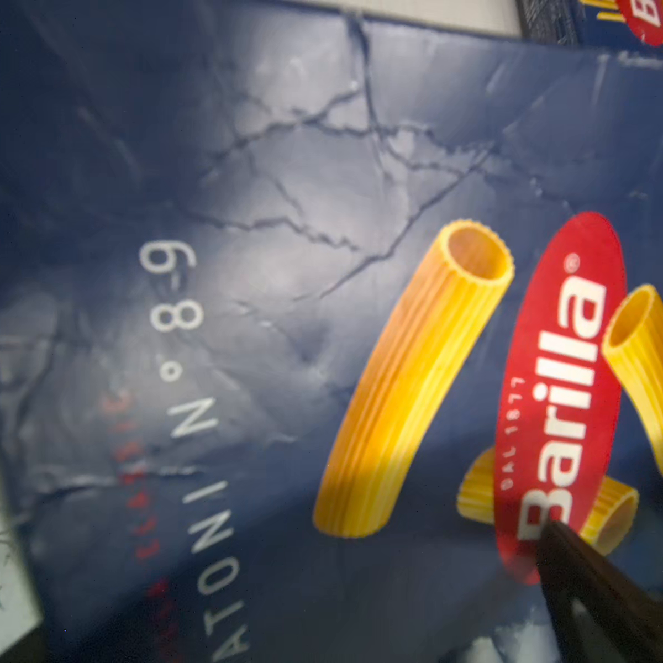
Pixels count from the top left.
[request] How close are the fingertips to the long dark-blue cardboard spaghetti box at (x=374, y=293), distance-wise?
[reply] About 6.3 centimetres straight-line.
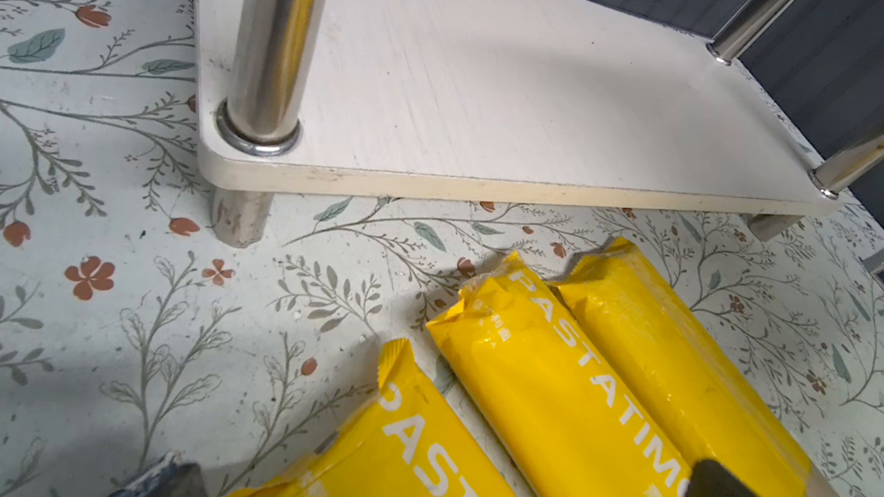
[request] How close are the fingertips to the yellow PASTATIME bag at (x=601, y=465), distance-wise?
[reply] About 14.4 centimetres straight-line.
